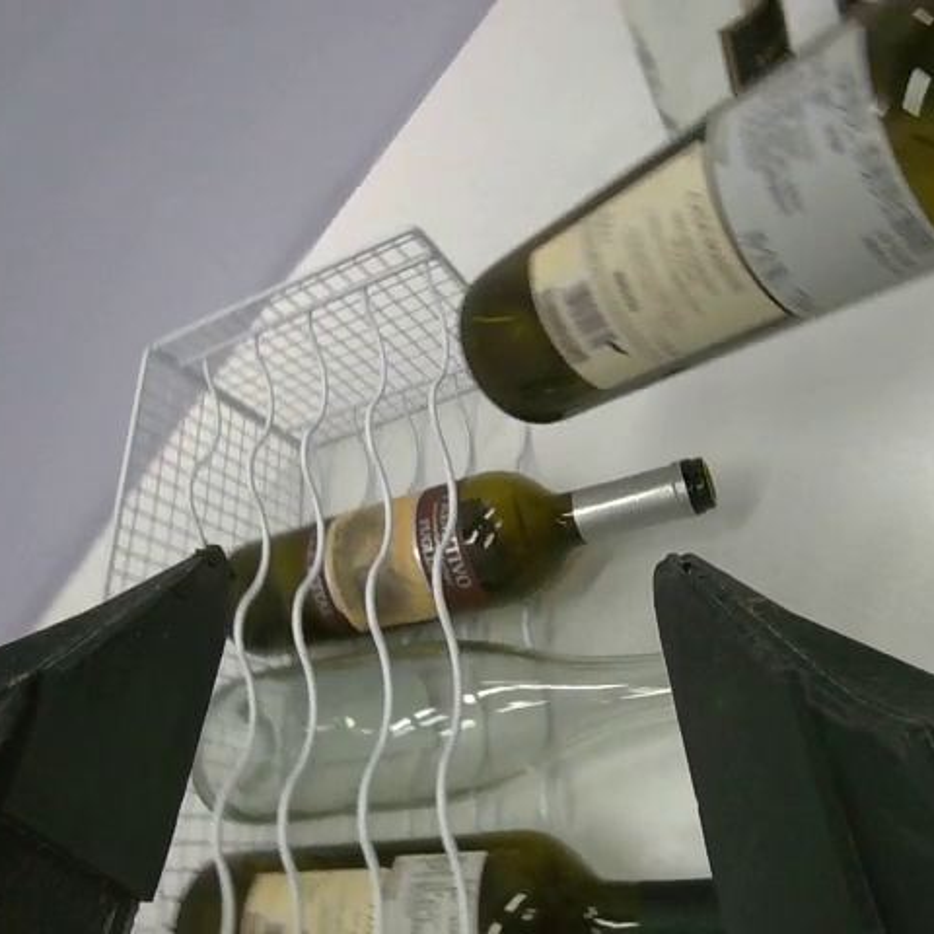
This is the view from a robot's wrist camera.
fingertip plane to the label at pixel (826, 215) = 3.9 inches
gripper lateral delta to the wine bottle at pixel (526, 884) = right: 1.0 inches
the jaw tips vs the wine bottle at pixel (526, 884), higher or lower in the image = higher
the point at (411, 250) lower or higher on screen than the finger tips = higher
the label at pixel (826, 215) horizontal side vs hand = right
